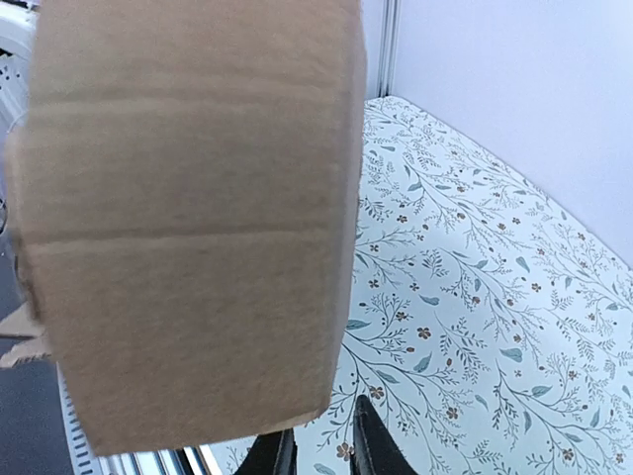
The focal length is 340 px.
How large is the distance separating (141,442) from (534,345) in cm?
45.3

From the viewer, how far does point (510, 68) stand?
0.54 metres

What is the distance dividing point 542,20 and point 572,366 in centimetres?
57.3

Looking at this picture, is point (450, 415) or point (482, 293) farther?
point (482, 293)

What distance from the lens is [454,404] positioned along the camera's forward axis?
31.9cm

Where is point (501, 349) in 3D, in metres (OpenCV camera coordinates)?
(0.229, 0.142, 0.360)

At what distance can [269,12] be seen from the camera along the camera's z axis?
0.133 feet

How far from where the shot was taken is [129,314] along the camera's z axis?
0.04 meters

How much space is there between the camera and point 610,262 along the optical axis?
0.45m

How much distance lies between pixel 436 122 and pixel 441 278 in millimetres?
477

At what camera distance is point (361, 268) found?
1.484 ft

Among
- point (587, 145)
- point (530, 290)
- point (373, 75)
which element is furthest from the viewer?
point (373, 75)

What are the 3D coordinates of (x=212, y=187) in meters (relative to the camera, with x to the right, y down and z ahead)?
(-0.014, -0.006, 0.044)

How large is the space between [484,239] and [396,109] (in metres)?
0.45

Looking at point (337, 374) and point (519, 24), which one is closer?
point (337, 374)

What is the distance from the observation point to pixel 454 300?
1.358 feet

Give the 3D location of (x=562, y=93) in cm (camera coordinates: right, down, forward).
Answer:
(44.5, -25.8, 46.5)

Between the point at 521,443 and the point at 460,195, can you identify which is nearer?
the point at 521,443

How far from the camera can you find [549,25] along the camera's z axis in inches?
16.61

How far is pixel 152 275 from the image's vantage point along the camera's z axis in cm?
4.3

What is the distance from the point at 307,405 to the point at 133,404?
34 millimetres

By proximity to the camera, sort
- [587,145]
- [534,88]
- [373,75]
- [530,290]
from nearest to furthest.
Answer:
1. [530,290]
2. [587,145]
3. [534,88]
4. [373,75]

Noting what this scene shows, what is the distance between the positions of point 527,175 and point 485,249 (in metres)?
0.27
